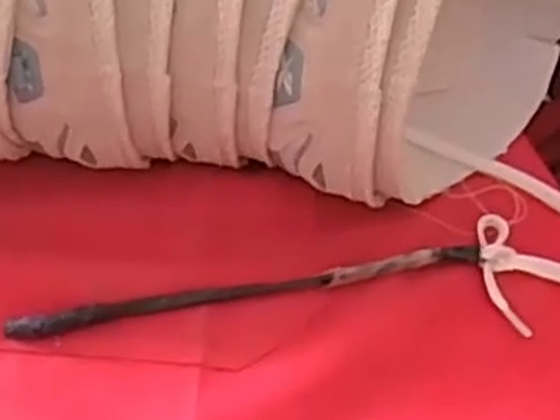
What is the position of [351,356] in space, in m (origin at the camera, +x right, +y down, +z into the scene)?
(0.031, 0.066, 0.411)

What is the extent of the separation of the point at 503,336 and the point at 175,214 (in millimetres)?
169

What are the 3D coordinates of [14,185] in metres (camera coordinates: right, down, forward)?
(-0.139, -0.013, 0.461)

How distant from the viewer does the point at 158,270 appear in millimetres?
447

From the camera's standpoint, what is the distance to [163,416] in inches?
14.97

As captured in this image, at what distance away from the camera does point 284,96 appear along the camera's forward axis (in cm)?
41.6

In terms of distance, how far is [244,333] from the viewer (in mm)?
414

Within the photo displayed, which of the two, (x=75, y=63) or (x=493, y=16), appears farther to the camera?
(x=493, y=16)

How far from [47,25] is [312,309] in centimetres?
17.8

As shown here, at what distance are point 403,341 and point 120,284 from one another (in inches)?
5.36

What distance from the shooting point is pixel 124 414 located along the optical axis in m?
0.381

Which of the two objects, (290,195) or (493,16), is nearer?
(290,195)

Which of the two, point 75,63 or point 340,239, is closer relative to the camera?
point 75,63

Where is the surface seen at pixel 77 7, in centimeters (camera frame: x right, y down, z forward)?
(-8.9, -8.9, 39.0)

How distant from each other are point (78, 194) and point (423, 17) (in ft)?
0.634

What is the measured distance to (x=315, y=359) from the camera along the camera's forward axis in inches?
16.04

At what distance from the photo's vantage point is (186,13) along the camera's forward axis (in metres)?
0.398

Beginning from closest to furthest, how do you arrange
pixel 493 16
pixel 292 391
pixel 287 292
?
pixel 292 391 < pixel 287 292 < pixel 493 16

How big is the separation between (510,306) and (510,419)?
6.4 centimetres

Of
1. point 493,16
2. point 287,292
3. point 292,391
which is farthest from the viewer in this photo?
point 493,16

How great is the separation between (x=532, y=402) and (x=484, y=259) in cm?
8.0

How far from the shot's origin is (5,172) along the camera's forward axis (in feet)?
1.520

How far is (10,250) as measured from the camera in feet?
1.429
